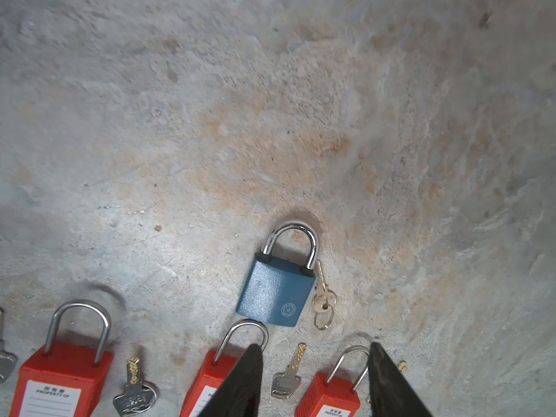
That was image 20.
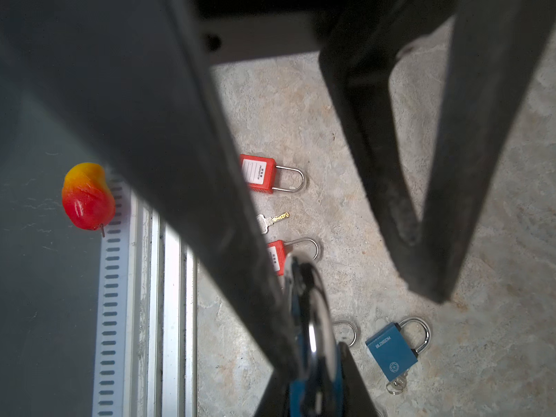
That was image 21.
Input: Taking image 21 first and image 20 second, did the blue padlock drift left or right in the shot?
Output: left
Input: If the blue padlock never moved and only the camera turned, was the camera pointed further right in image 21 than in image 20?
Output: no
